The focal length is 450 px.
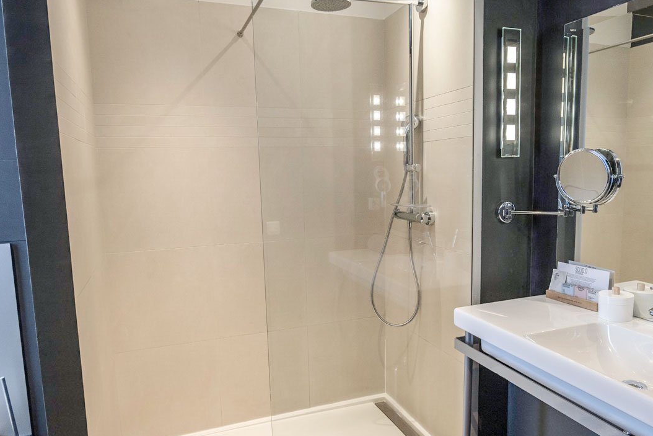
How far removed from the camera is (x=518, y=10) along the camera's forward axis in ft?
5.76

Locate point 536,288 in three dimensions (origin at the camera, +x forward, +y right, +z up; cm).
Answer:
(185, 88, -30)

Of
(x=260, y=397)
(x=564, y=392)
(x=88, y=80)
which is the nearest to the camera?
(x=564, y=392)

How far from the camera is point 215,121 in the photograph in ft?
7.97

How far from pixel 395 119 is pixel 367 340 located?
0.87 m

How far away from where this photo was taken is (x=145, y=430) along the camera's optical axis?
2426mm

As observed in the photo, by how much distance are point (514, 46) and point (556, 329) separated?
3.57ft

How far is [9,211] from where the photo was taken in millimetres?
1355

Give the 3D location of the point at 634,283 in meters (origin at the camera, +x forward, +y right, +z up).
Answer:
(1.46, 1.04, -0.22)

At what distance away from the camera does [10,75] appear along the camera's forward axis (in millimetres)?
1296

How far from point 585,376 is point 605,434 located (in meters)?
0.15

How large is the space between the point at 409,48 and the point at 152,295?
178 centimetres

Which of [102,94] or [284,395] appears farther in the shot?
[102,94]

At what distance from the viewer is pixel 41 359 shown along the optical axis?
1.36 meters

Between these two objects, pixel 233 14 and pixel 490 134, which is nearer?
pixel 490 134

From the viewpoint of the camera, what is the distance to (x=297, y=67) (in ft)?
5.53

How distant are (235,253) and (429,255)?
116cm

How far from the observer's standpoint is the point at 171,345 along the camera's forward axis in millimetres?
2438

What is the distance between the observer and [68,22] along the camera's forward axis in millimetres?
1676

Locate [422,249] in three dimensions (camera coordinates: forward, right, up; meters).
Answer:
(1.79, 0.39, -0.13)

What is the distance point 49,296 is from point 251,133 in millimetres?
1393

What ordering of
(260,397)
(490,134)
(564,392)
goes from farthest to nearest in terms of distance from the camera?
(260,397) → (490,134) → (564,392)

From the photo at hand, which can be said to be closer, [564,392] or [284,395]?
[564,392]
